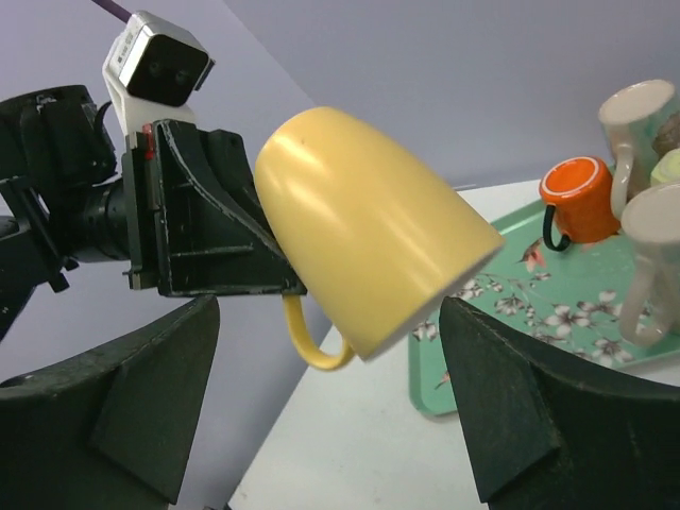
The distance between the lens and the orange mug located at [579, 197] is 51.4 centimetres.
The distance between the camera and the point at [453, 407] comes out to 53.6 centimetres.
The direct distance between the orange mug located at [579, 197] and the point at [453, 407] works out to 30.8 centimetres.
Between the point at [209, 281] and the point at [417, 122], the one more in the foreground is the point at [209, 281].
